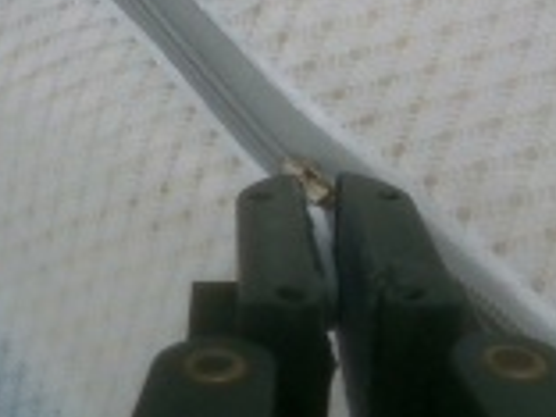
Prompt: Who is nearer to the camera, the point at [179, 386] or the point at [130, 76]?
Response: the point at [179, 386]

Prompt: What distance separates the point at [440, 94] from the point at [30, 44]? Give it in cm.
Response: about 9.3 cm

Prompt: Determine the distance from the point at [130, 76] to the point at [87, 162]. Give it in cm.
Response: about 2.1 cm

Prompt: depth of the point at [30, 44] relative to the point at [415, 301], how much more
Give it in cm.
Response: about 9.9 cm

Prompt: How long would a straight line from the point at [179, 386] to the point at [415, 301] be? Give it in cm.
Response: about 2.4 cm

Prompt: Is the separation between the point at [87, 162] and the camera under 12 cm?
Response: no

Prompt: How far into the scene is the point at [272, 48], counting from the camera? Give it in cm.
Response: about 16.2 cm

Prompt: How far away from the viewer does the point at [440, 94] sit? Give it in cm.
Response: about 15.2 cm

